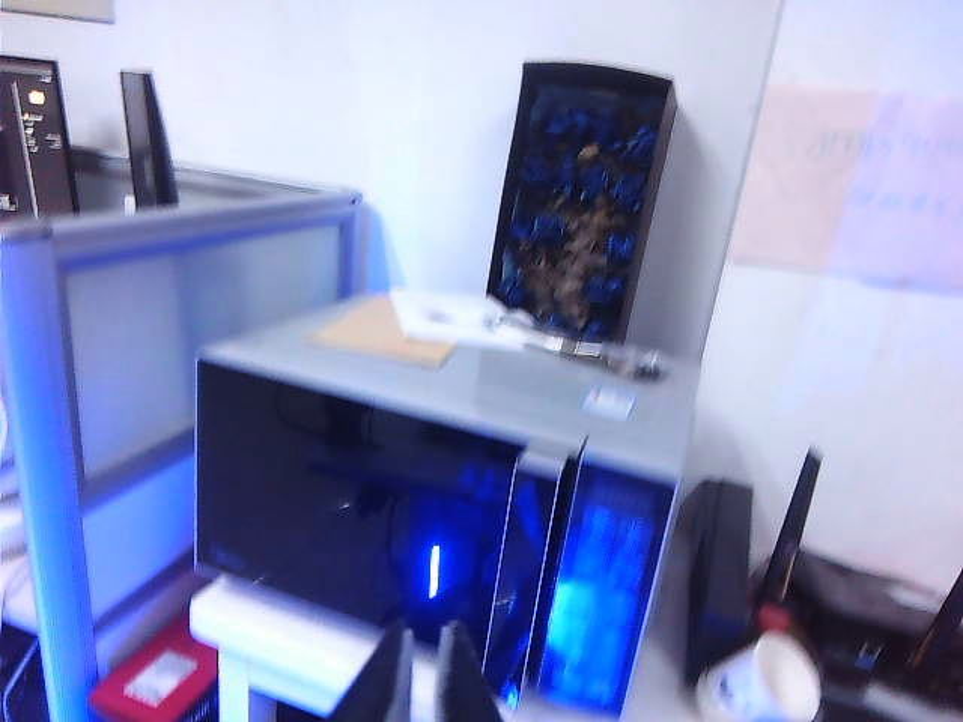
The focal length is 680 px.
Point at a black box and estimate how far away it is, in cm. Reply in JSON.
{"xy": [580, 197], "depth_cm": 100.4}
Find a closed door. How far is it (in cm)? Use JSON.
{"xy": [354, 513], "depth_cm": 63.5}
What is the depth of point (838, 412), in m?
0.875
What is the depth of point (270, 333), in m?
0.711
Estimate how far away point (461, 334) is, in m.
0.787
